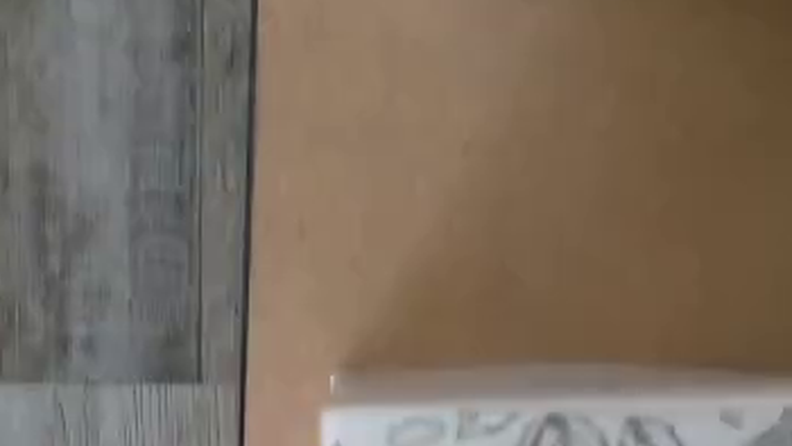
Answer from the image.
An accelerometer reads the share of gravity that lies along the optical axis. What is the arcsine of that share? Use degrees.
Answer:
roughly 84°
